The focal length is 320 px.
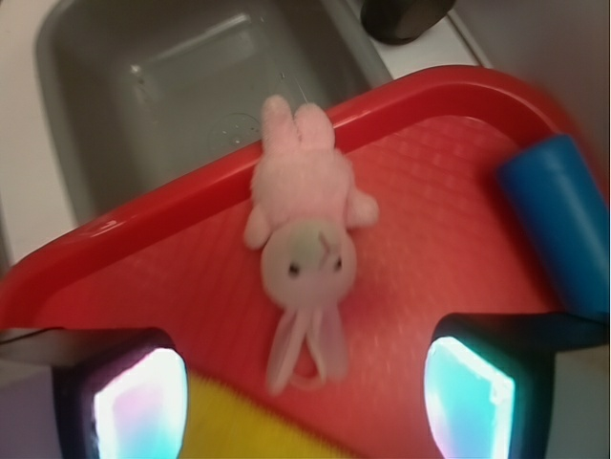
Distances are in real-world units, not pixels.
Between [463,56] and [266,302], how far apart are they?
0.637ft

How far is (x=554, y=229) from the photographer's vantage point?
0.139 m

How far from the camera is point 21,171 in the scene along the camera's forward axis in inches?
8.41

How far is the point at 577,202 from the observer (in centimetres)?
13.6

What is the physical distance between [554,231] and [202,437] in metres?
0.194

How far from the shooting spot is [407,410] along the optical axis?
0.149 meters

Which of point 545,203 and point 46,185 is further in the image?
point 46,185

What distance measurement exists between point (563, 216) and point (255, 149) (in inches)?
5.92

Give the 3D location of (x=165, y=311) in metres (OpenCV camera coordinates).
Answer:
(-0.064, 0.039, 0.159)

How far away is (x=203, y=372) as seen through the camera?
0.504 feet

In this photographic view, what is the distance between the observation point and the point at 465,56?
0.625 feet

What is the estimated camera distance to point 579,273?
133 millimetres

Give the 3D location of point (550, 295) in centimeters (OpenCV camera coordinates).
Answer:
(13.6, 3.2, 15.4)

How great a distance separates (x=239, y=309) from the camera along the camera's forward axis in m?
0.158

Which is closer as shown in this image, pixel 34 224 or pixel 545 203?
pixel 545 203
